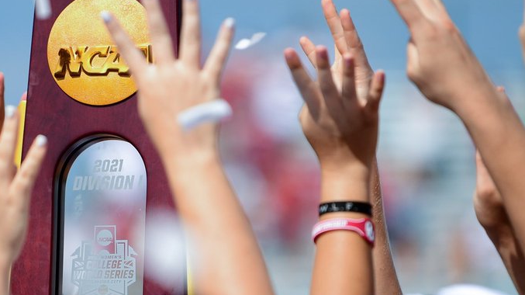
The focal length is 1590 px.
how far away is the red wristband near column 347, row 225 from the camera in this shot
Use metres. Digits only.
1.817
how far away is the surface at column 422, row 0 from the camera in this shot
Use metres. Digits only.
1.889
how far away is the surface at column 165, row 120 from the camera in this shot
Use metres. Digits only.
1.735
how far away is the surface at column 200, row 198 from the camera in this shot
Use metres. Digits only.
1.682
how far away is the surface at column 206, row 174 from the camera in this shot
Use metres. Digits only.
1.693
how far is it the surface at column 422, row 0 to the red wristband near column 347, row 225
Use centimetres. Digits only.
29.4
